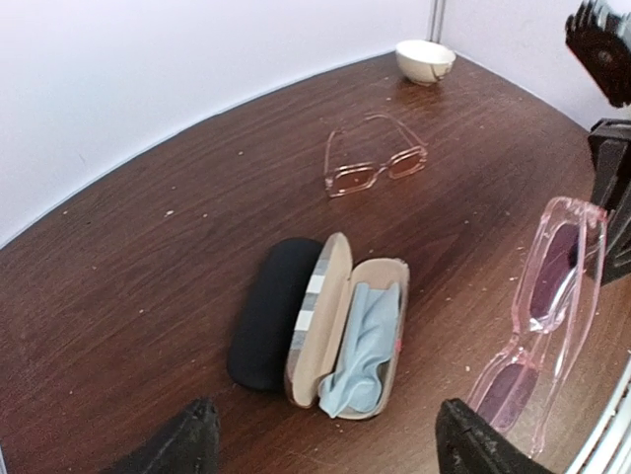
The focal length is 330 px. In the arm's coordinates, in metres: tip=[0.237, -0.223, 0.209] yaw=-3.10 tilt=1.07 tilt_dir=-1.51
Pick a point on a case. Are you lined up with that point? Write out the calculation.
Case: at (318, 330)
Spot straight below the gripper: (332, 447)
Gap right in the picture ≈ -0.010 m
Gap up in the picture ≈ 0.092 m
Picture right, in the arm's axes = (cos(yaw), sin(yaw)) = (cos(-3.10), sin(-3.10)) = (-0.999, -0.042)
Picture up, in the arm's axes = (-sin(yaw), cos(yaw)) = (0.042, -0.999)
Move = gap right * picture right + gap up * picture up = -0.010 * (-0.999, -0.042) + 0.092 * (0.042, -0.999) = (0.014, -0.091) m
New position = tip + move = (0.237, -0.223) + (0.014, -0.091) = (0.251, -0.314) m
Distance to move = sqrt(0.014^2 + (-0.091)^2) = 0.092 m
Lined up (within 0.02 m)? 0.092 >= 0.02, so no
